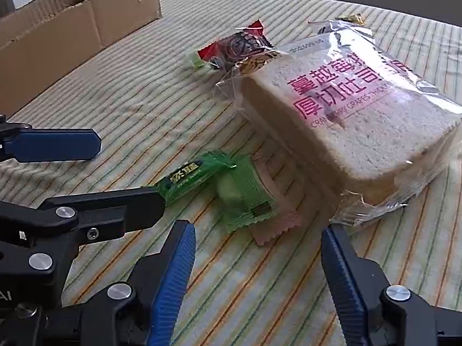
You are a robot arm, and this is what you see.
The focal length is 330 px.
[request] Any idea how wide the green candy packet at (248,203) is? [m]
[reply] The green candy packet at (248,203) has a width of 0.020 m.
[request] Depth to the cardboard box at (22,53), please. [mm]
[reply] Along the camera's viewing axis, the cardboard box at (22,53) is 221 mm out.
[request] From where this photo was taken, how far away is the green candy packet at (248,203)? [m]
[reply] Looking through the camera, the green candy packet at (248,203) is about 0.140 m away.
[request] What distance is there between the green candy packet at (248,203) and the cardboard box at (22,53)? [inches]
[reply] Taking depth into account, the green candy packet at (248,203) and the cardboard box at (22,53) are 9.4 in apart.
